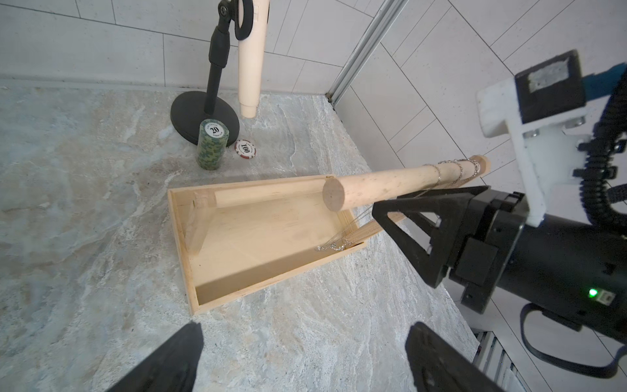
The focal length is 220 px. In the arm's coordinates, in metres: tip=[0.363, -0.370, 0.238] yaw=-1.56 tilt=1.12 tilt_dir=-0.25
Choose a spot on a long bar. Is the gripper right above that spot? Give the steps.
Long bar: pixel (383, 182)
Spot straight below the gripper: (214, 350)
Error right in the image ≈ 0.061 m
Error up in the image ≈ 0.093 m
Image right, in the arm's axes = (cos(yaw), sin(yaw)) = (cos(-1.56), sin(-1.56)) = (0.011, -1.000)
Image up, in the arm's axes = (-sin(yaw), cos(yaw)) = (1.000, 0.011)
Move = error right × image right + error up × image up = 0.061 × (0.011, -1.000) + 0.093 × (1.000, 0.011) = (0.094, -0.060) m
Goal = tip + move = (0.363, -0.370) + (0.094, -0.060) = (0.457, -0.430) m
Length of the move = √(0.094² + (-0.060)²) = 0.112 m
Lined up (within 0.02 m)? 0.112 ≥ 0.02, so no
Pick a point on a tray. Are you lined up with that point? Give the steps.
Tray: pixel (189, 271)
Spot straight below the gripper: (214, 350)
Error right in the image ≈ -0.049 m
Error up in the image ≈ 0.074 m
Image right, in the arm's axes = (cos(yaw), sin(yaw)) = (cos(-1.56), sin(-1.56)) = (0.011, -1.000)
Image up, in the arm's axes = (-sin(yaw), cos(yaw)) = (1.000, 0.011)
Move = error right × image right + error up × image up = -0.049 × (0.011, -1.000) + 0.074 × (1.000, 0.011) = (0.073, 0.050) m
Goal = tip + move = (0.363, -0.370) + (0.073, 0.050) = (0.436, -0.320) m
Length of the move = √(0.073² + 0.050²) = 0.088 m
Lined up (within 0.02 m)? 0.088 ≥ 0.02, so no
